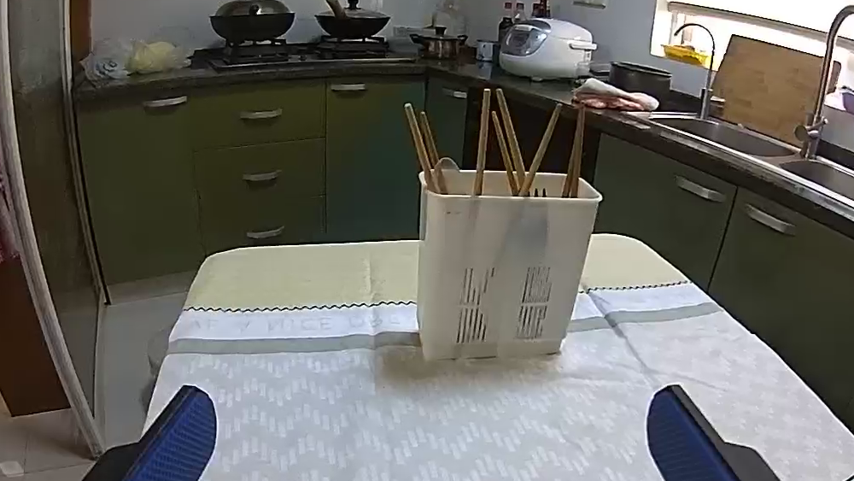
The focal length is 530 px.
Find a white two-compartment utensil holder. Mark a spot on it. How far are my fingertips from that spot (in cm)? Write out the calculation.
Where the fingertips would meet: pixel (429, 384), depth ≈ 13.1 cm
White two-compartment utensil holder: pixel (503, 259), depth ≈ 42.1 cm
Ahead = object depth - fingertip depth = 42.1 - 13.1 = 29.0 cm
Right of the fingertips ≈ 5.9 cm
Down from the fingertips ≈ -2.5 cm
Total distance = √(ahead² + right² + down²) = √(29.0² + 5.9² + (-2.5)²) = 29.7 cm
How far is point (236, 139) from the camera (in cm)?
168.0
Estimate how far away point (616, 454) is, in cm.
36.5
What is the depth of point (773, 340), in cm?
88.3
